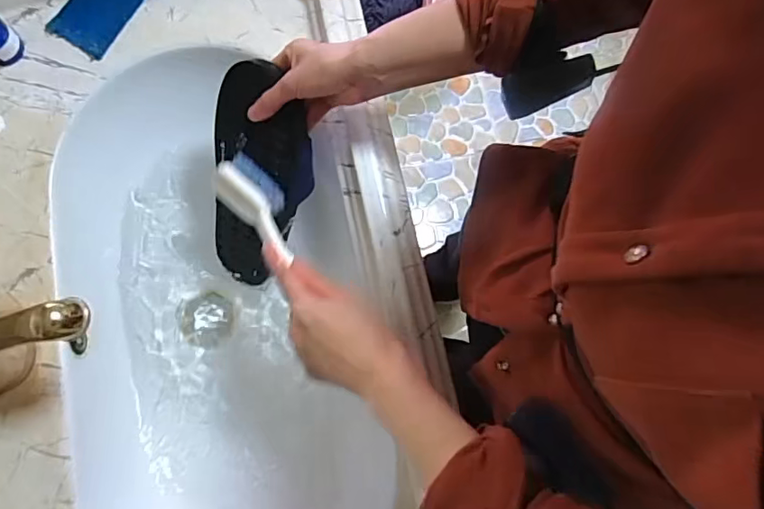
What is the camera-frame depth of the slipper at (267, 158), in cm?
56.4
